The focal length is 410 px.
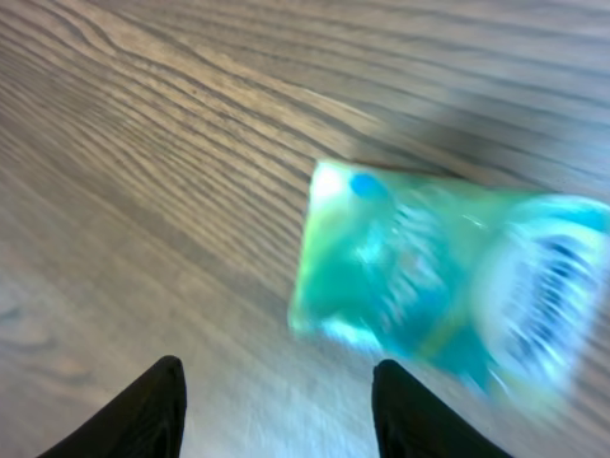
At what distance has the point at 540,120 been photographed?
0.12 m

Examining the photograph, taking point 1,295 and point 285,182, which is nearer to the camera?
point 285,182

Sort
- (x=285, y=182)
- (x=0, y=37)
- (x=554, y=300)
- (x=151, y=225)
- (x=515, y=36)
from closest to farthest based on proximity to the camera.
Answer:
1. (x=554, y=300)
2. (x=515, y=36)
3. (x=285, y=182)
4. (x=151, y=225)
5. (x=0, y=37)

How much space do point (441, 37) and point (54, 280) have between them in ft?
0.68

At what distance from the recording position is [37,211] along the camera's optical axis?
8.19 inches

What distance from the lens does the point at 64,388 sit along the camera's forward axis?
20.8cm

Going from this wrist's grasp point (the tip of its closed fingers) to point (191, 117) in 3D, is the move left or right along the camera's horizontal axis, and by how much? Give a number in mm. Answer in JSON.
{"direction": "left", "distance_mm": 42}

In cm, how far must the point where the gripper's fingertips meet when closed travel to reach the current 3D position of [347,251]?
3.7

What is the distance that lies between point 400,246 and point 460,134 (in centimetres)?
4.9

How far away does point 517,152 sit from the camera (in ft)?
0.41

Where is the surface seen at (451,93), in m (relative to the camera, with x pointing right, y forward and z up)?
(0.046, 0.131, 0.042)

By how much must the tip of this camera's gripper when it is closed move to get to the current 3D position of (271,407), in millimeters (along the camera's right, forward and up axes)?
(-8, 67, -36)

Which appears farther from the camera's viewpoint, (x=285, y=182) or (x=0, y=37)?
(x=0, y=37)

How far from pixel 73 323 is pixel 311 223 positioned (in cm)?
15.5

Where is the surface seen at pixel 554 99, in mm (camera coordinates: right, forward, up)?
(72, 121, 37)

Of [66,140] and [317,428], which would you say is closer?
[317,428]

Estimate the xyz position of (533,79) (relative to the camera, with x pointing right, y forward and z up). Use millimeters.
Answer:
(66, 123, 44)

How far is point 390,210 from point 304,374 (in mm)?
80

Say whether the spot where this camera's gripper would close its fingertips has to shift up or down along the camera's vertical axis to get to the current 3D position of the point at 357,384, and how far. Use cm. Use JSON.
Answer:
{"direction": "down", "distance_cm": 2.1}

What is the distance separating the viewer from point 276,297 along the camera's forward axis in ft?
0.52

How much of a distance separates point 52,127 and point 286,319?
154 mm

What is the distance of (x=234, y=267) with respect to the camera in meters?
0.17

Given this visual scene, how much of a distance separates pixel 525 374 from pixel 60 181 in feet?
0.69

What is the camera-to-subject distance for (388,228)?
0.353ft

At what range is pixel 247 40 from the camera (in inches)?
6.18

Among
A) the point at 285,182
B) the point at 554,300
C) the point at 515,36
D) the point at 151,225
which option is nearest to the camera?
the point at 554,300

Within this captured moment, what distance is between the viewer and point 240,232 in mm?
162
